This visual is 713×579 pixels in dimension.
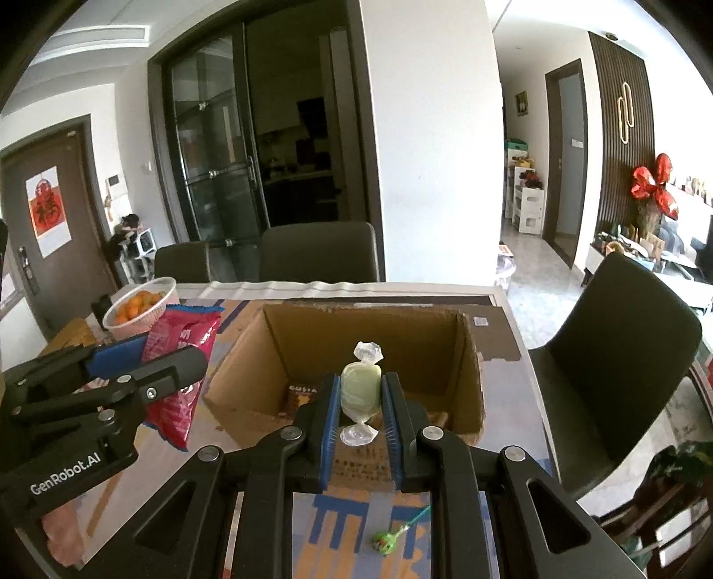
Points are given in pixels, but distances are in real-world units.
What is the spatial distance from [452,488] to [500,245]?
7.606 feet

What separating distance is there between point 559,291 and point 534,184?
1683 millimetres

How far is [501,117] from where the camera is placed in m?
0.90

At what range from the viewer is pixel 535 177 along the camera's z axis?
263.7cm

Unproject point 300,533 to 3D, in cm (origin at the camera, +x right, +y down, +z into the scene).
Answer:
(-6.4, 24.2, 21.4)

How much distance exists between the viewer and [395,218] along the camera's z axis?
4.244 ft

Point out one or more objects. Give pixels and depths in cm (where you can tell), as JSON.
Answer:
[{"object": "pale-green wrapped candy", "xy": [360, 392], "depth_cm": 11.4}, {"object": "open cardboard box", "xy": [469, 356]}]

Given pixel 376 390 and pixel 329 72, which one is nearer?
pixel 376 390

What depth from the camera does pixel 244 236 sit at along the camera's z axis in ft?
5.60

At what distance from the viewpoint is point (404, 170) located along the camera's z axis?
3.781 ft

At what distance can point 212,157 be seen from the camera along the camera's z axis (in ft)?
4.62

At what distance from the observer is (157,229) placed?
1.66 metres

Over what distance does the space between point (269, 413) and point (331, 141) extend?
1516 millimetres

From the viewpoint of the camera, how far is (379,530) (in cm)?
21.5

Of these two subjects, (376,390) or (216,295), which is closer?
(376,390)

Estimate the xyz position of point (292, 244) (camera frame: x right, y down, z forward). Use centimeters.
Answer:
(-20.2, -18.6, 78.4)

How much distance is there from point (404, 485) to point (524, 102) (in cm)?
435.1

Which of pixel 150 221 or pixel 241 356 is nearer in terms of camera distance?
pixel 241 356
